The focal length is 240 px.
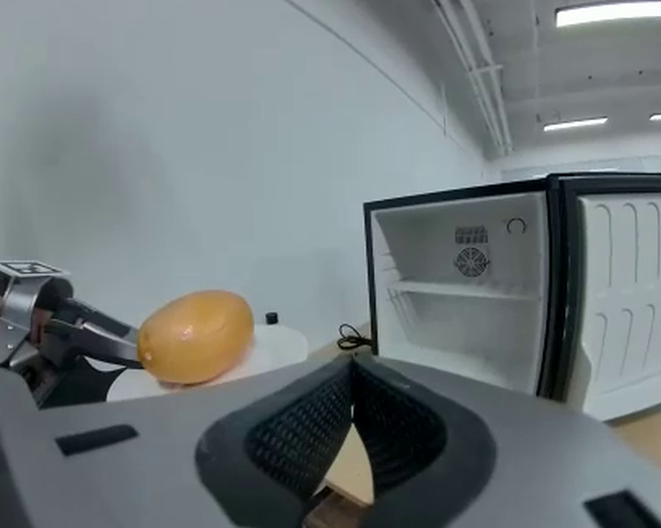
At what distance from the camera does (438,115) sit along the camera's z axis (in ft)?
5.926

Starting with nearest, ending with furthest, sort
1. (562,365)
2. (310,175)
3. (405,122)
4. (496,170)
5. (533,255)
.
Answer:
(562,365) < (533,255) < (310,175) < (405,122) < (496,170)

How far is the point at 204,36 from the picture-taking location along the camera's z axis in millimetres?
469

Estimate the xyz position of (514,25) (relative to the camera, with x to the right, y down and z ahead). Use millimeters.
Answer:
(1955, -2561, 1451)

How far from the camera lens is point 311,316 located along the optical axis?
0.832 meters

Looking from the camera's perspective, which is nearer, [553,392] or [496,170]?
[553,392]

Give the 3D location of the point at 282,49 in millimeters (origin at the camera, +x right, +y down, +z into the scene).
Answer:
(-186, -730, 656)

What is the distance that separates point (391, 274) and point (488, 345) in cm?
32.9

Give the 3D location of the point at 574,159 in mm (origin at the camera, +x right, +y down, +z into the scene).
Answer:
(4206, -1701, 2781)

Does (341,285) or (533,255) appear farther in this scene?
(341,285)

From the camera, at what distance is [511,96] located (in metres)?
2.647

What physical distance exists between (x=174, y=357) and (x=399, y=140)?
1.464m

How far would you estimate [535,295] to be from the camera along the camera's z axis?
1.205ft

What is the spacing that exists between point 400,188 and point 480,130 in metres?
3.037

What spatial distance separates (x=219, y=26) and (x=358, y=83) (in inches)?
27.47

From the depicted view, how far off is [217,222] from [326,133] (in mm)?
537

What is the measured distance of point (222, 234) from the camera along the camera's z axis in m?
0.597

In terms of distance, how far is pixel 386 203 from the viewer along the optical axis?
529 mm

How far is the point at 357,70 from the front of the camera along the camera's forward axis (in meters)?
0.958

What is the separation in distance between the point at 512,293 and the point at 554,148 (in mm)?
4840

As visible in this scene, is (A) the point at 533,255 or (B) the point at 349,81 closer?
(A) the point at 533,255

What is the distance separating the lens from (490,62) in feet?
4.849

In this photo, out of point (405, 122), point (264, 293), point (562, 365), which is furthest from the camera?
point (405, 122)
